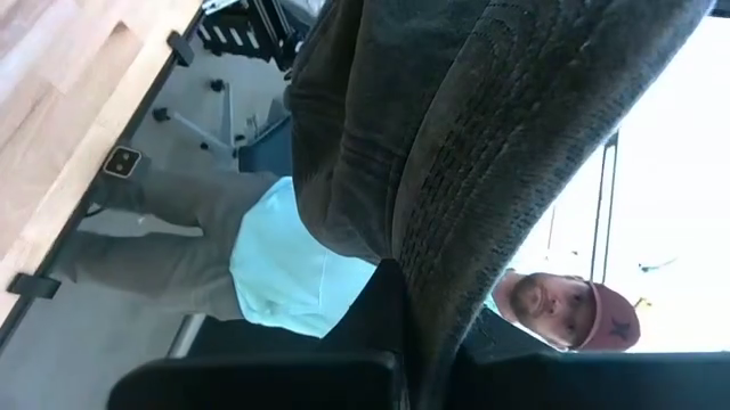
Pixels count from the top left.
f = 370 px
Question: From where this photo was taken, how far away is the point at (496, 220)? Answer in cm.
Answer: The camera is 7.4 cm from the point at (496, 220).

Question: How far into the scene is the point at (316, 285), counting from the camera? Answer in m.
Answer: Somewhere near 0.789 m.

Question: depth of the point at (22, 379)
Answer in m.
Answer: The point at (22, 379) sits about 1.350 m away.

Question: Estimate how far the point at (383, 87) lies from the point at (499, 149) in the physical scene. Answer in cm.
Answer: Best guess: 6.0 cm.

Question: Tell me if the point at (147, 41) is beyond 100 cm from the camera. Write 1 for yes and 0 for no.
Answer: 0

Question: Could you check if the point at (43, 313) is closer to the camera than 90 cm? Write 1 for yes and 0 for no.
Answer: 0

